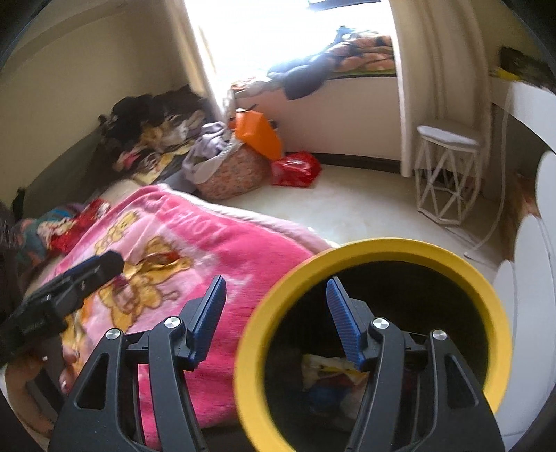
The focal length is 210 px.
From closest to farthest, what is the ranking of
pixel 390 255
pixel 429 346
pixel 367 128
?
pixel 429 346
pixel 390 255
pixel 367 128

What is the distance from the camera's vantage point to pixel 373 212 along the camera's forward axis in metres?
1.04

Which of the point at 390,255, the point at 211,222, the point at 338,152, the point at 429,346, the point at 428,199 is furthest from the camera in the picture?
the point at 338,152

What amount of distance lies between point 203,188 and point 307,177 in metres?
0.76

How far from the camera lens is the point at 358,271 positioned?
0.774ft

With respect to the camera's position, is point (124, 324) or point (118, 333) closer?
point (118, 333)

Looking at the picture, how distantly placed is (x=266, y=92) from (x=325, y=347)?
1.66m

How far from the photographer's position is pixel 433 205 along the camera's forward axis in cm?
88.5

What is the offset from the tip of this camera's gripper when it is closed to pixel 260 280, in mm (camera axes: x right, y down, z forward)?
(-24, 32, 141)

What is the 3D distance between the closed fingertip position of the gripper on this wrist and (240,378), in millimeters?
101

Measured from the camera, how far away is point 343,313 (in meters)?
0.09

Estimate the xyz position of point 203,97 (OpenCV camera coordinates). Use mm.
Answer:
(-654, -1159, 1555)

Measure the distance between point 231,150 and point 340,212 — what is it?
81.4 cm

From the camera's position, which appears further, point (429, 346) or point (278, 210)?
point (278, 210)

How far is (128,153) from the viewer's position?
1330mm

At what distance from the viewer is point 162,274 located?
0.33 metres

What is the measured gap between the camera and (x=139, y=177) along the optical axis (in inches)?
55.37

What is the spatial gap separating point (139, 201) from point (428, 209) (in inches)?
51.15

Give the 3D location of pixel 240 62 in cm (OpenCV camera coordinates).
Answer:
(-37.1, -165.4, 163.1)

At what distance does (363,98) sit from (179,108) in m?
1.46

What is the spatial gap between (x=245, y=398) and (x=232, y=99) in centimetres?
199.7

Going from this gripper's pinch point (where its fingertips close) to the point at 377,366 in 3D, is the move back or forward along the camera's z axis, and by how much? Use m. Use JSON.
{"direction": "back", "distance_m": 0.075}

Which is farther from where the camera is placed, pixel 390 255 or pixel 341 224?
pixel 341 224

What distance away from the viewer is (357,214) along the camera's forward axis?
3.510 ft

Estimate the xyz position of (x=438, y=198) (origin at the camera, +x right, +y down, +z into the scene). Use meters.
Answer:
(0.880, -0.161, 0.918)

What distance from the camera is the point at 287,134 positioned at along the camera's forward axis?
1.56 m

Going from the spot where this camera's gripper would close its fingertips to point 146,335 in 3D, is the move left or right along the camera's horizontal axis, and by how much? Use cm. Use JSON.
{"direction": "left", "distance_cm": 5.6}
